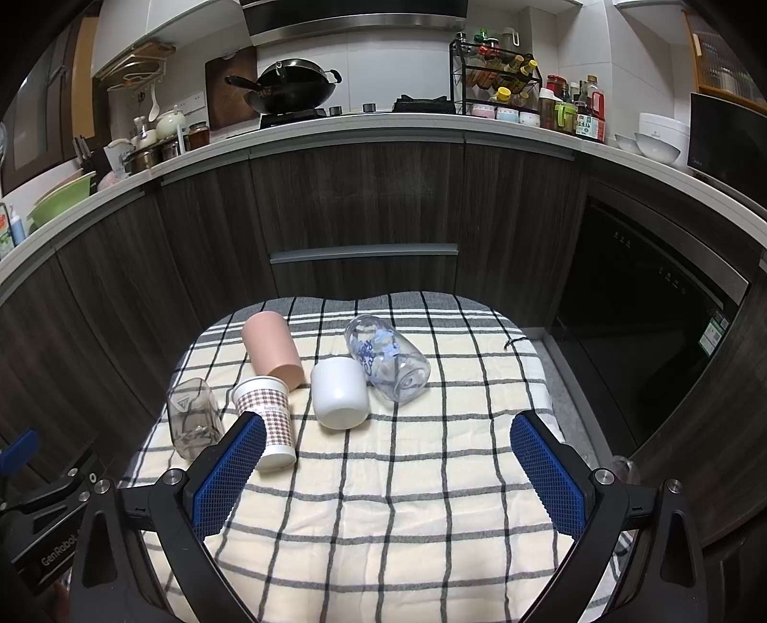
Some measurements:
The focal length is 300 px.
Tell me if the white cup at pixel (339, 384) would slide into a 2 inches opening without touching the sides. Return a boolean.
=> false
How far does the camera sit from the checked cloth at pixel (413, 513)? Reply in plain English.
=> Roughly 10.0 inches from the viewpoint.
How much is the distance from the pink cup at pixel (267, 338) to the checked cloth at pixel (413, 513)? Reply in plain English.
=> My estimate is 11.2 inches.
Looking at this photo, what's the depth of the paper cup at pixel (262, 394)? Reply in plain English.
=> Somewhere near 11.9 inches.
